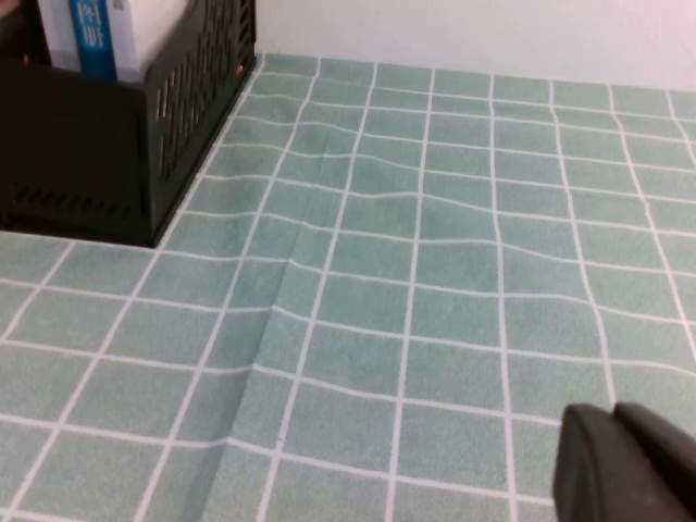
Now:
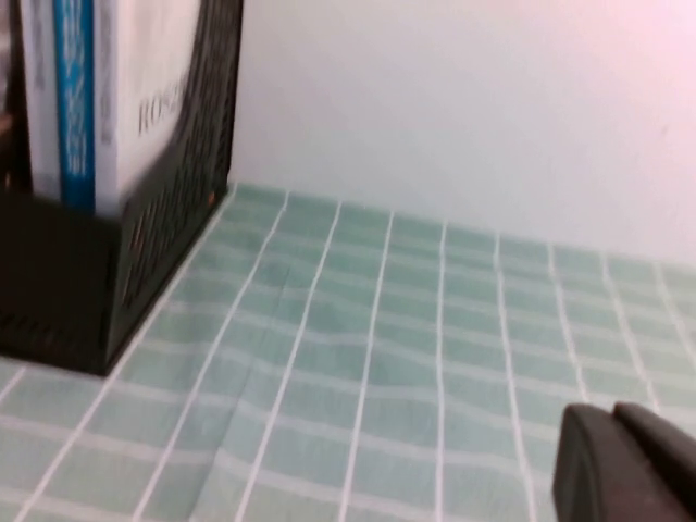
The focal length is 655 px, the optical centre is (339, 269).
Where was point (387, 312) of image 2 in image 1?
[436, 166]
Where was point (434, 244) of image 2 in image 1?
[481, 96]
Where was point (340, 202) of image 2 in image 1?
[376, 64]
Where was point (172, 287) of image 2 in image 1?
[211, 160]
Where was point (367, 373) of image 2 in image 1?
[419, 224]
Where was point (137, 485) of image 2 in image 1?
[197, 339]
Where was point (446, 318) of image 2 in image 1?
[499, 166]
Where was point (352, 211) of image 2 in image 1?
[390, 72]
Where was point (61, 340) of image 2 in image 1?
[105, 211]
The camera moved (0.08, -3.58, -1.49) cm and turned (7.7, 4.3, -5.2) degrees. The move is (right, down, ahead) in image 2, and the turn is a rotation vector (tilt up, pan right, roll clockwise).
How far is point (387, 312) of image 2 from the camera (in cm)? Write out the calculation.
In image 1: (436, 166)
Lens distortion: small
Corrected for the turn = (436, 166) rotated by (-7.7, -4.3, 5.2) degrees = (390, 262)
Shift in y = 262 - 312 = -50 px
Pixels from centre = 262 - 269 = -7 px
Depth = (focal length × move down - pixels from centre × move ahead) / shift = (655 × (-3.58) - (-7) × (-1.49)) / (-50) = (-2344.9 - 10.43) / (-50) = -2355.33 / (-50) = 47.1 cm
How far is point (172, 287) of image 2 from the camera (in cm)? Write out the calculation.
In image 1: (211, 160)
Lens distortion: small
Corrected for the turn = (211, 160) rotated by (-7.7, -4.3, 5.2) degrees = (168, 234)
Shift in y = 234 - 287 = -53 px
Pixels from centre = 234 - 269 = -35 px
Depth = (focal length × move down - pixels from centre × move ahead) / shift = (655 × (-3.58) - (-35) × (-1.49)) / (-53) = (-2344.9 - 52.15) / (-53) = -2397.05 / (-53) = 45.2 cm
